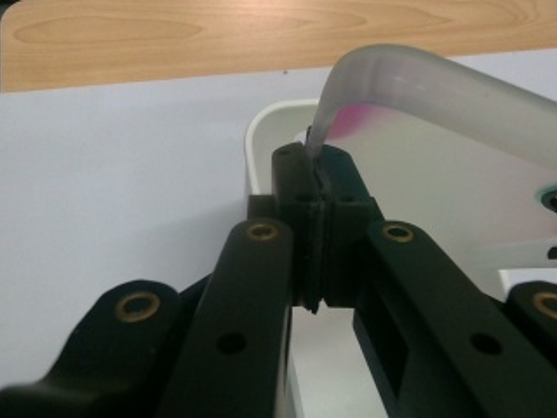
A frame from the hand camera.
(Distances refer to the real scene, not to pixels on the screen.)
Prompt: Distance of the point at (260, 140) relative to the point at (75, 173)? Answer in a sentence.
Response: The real-world distance between the point at (75, 173) and the point at (260, 140) is approximately 14.0 cm.

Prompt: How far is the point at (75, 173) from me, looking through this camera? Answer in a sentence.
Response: The camera sees the point at (75, 173) at a depth of 23.5 cm.

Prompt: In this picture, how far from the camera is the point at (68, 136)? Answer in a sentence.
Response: The estimated depth of the point at (68, 136) from the camera is 24.2 cm.

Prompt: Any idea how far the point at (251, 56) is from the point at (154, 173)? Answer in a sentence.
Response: Measured in 3D, the distance from the point at (251, 56) to the point at (154, 173) is 12.9 cm.

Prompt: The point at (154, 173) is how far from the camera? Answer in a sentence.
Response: As far as I can tell, the point at (154, 173) is 24.2 cm from the camera.

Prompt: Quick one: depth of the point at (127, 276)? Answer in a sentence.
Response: Along the camera's viewing axis, the point at (127, 276) is 21.9 cm out.

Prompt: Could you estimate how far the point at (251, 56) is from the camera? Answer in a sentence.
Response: Relative to the camera, the point at (251, 56) sits at a depth of 30.1 cm.

